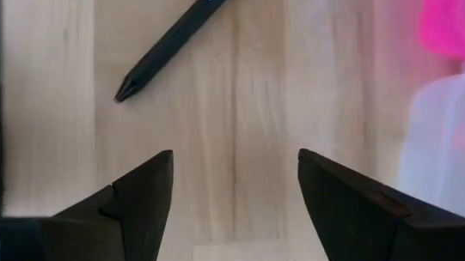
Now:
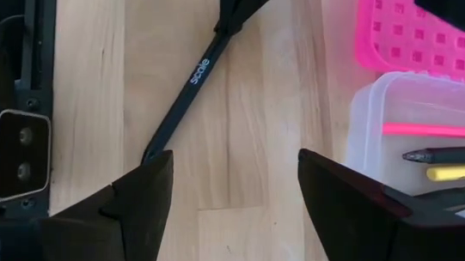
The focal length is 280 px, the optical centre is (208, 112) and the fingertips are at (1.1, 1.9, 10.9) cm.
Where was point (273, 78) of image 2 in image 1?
[299, 63]
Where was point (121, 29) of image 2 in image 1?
out of view
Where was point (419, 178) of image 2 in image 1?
out of view
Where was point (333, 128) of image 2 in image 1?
[381, 139]
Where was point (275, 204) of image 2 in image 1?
[295, 237]
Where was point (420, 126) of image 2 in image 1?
out of view
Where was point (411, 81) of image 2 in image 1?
out of view
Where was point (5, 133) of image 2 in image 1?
out of view
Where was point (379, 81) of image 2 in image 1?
out of view
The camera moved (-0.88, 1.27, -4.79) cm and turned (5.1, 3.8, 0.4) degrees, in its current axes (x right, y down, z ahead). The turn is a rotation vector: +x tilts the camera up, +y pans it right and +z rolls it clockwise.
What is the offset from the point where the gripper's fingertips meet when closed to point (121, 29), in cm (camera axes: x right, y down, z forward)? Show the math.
Same point in image 1: out of view, so can't triangulate
Depth by eye ≈ 17.8 cm
Right of the camera = (x − centre x) × depth ÷ focal length = (121 − 208) × 17.8 ÷ 280 = -5.5 cm
Down from the camera = (y − centre y) × depth ÷ focal length = (29 − 112) × 17.8 ÷ 280 = -5.3 cm
From the fingertips = (right, down, depth) − fingertips = (-5.5, -5.3, 17.8) − (1.1, 1.9, 10.9) = (-6.6, -7.2, 6.9) cm
Would closing now pinch that exact spot? no
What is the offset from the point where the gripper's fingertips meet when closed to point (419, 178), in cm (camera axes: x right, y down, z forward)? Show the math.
Same point in image 1: out of view, so can't triangulate
Depth by eye ≈ 18.5 cm
Right of the camera ≈ 14.1 cm
Down from the camera ≈ 4.4 cm
From the fingertips = (right, down, depth) − fingertips = (14.1, 4.4, 18.5) − (1.1, 1.9, 10.9) = (13.0, 2.5, 7.6) cm
Would closing now pinch that exact spot? no
